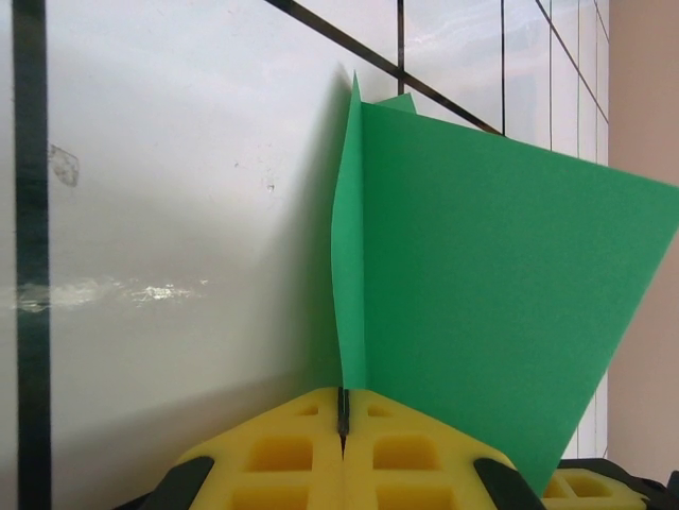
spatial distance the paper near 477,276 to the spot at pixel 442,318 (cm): 1.3
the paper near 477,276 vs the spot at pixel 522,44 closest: paper near 477,276
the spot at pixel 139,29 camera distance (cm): 7.0
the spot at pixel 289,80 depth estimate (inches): 3.8
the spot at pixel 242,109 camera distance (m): 0.086
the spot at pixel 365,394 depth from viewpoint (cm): 8.6
